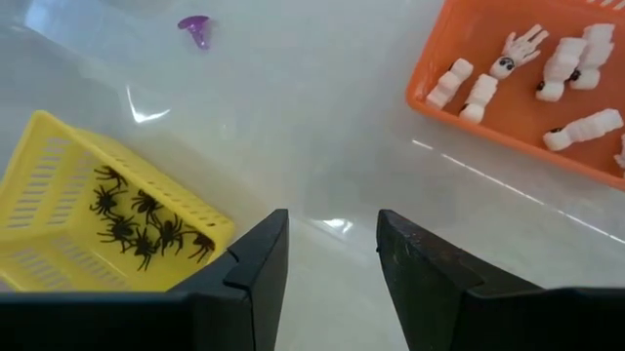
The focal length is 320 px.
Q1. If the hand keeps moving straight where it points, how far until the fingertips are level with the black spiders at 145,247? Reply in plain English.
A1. The black spiders at 145,247: 11 cm.

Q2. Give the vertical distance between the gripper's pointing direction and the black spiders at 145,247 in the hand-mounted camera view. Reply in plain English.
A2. Move 8 cm down.

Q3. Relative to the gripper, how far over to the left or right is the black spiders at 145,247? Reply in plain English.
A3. It comes to 14 cm to the left.

